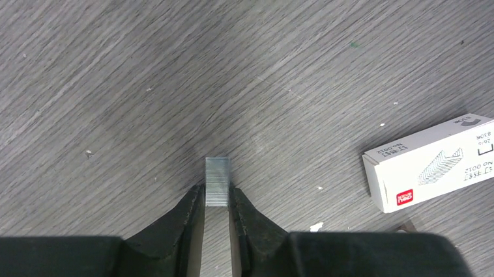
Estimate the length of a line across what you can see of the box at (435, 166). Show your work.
Real size ≈ 3.3 cm
Opposite edges: (423, 130), (445, 193)
Apparent size = √((445 - 423)² + (193 - 130)²) = 67 px
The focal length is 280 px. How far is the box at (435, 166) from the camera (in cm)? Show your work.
Distance = focal length · real size / apparent size = 280 · 3.3 / 67 = 13.8 cm
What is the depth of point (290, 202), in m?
0.156
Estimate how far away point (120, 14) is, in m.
0.117
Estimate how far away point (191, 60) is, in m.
0.125
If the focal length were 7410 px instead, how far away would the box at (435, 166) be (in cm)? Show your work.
Distance = focal length · real size / apparent size = 7410 · 3.3 / 67 = 365.0 cm
